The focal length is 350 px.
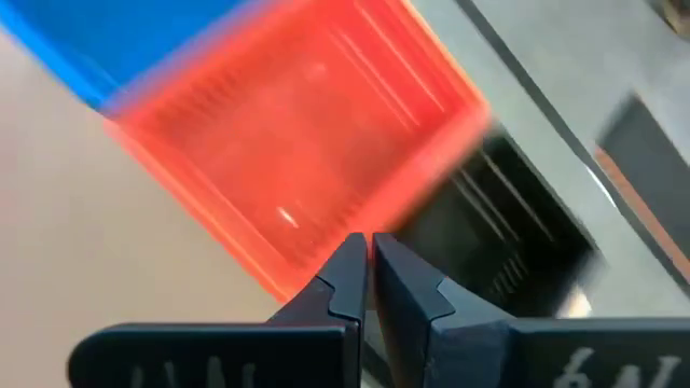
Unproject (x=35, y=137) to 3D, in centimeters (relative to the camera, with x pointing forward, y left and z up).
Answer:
(31.1, 27.4, 5.2)

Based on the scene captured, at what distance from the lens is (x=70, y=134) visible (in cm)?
31.9

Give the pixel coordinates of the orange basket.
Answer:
(301,162)

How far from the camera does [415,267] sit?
81 millimetres

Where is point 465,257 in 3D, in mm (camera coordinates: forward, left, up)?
(426, -147, -74)

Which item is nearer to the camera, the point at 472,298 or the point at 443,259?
the point at 472,298

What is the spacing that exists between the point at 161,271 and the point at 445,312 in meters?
0.334

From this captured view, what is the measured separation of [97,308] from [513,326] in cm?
37.6

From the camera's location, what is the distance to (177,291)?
336 millimetres

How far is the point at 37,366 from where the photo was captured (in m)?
0.299

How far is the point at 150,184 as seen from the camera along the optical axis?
1.102 ft

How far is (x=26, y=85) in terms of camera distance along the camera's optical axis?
0.312 meters

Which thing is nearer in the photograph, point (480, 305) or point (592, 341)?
point (592, 341)

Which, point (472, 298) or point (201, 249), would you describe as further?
point (201, 249)

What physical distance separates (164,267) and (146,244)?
0.028 m

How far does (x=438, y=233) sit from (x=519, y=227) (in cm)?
10.5

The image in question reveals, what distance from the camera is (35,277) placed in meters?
0.303

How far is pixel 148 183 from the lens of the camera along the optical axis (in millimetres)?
335
